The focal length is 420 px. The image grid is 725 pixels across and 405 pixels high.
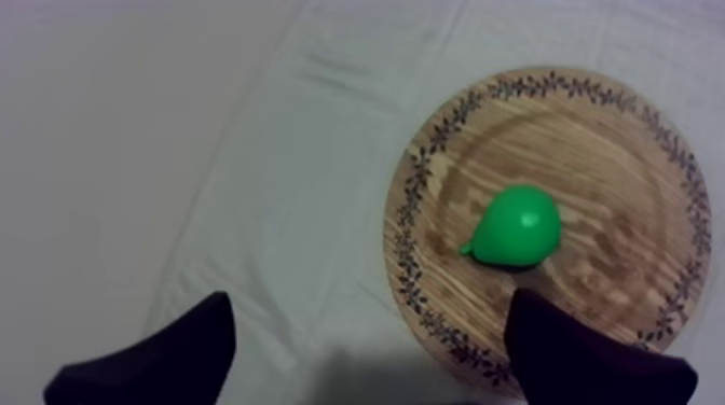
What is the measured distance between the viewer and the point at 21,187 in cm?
33.2

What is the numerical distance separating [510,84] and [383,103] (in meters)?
0.146

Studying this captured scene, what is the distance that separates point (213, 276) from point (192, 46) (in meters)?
0.296

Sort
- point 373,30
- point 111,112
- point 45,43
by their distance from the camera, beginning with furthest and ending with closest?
1. point 373,30
2. point 111,112
3. point 45,43

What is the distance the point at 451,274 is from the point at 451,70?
0.225 m

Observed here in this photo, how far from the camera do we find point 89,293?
0.425 meters

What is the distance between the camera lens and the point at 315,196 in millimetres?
480

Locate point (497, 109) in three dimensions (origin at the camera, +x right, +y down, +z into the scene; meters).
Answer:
(0.143, -0.102, 0.414)

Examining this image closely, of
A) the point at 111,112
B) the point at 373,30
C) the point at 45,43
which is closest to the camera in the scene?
the point at 45,43

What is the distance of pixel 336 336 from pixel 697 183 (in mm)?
412

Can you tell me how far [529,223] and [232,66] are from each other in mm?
412

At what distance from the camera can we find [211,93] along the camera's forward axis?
503mm

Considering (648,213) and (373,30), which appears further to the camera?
(373,30)

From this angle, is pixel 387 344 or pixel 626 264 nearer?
pixel 626 264

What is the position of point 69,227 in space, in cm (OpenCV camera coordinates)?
(-33.4, 2.5, 39.1)

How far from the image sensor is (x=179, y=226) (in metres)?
0.518

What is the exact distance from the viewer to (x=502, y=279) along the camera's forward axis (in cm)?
37.6

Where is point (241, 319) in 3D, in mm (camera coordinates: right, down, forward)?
(-149, 140, 487)

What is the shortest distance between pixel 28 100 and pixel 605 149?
1.931ft

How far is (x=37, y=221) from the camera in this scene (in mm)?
355

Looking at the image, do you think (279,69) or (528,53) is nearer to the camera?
(528,53)

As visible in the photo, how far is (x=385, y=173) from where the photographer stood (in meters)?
0.451

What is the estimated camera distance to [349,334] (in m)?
0.428
